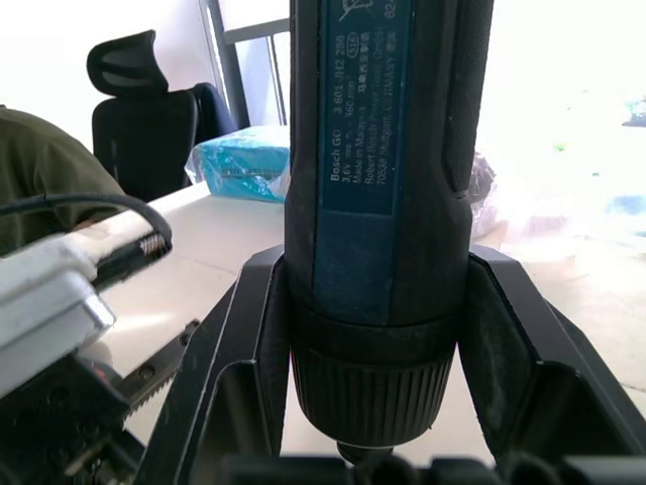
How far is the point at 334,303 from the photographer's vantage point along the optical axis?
0.072 metres

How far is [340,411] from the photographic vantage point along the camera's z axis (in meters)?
0.081

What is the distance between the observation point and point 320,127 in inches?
2.53

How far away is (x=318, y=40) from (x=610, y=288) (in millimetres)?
328

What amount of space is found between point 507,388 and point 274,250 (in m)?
0.053

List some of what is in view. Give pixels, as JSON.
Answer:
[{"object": "black office chair", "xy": [132, 101]}]

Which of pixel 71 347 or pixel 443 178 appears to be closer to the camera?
pixel 443 178

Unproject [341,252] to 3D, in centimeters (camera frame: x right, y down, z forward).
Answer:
(0.3, 0.2, 6.9)

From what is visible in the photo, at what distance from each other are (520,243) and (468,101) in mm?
335

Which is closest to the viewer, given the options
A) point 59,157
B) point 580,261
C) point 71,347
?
point 71,347

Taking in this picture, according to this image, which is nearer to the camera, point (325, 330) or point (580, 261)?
point (325, 330)

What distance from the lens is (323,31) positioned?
0.061 m

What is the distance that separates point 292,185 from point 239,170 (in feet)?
1.939

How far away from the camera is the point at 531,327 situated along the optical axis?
61 mm

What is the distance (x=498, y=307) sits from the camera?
6.6cm

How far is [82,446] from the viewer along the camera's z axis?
12.7 cm

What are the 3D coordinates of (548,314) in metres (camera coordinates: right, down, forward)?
(0.037, 0.012, 0.064)

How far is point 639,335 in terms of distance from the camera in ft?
0.821
